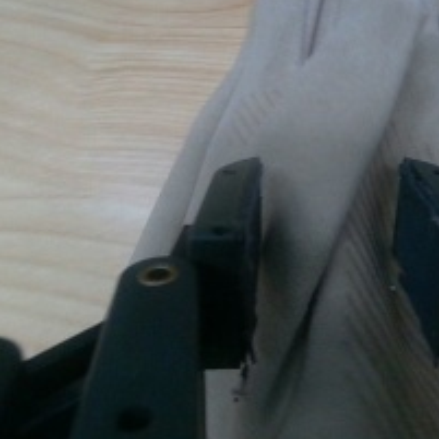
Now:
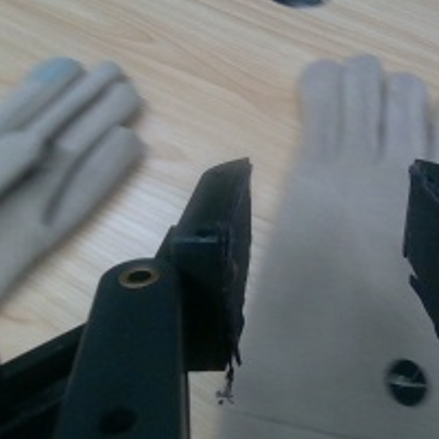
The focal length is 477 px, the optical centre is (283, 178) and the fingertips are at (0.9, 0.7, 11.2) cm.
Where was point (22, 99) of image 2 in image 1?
[289, 6]
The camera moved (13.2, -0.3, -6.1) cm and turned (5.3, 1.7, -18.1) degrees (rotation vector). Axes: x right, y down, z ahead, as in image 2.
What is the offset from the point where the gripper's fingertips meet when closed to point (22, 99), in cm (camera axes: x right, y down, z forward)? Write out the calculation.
Match in image 1: (289, 6)
Lens distortion: small
Without the rotation = (289, 6) rotated by (-5.3, -1.7, 18.1) degrees = (320, 62)
Disparity in x = 320 - 22 = 298 px
Pixels from centre = 320 - 283 = 37 px
Depth = (focal length * move right - pixels from centre * move ahead) / disparity = (477 * 13.2 - 37 * (-6.1)) / 298 = (6296.4 - (-225.7)) / 298 = 6522.1 / 298 = 21.9 cm
Right of the camera = (x - centre x) * depth / focal length = (22 - 283) * 21.9 / 477 = -12.0 cm
Down from the camera = (y - centre y) * depth / focal length = (99 - 178) * 21.9 / 477 = -3.6 cm
Offset = (right, down, depth) - fingertips = (-12.0, -3.6, 21.9) - (0.9, 0.7, 11.2) = (-12.9, -4.3, 10.7) cm
Would the fingertips close on that exact spot? no
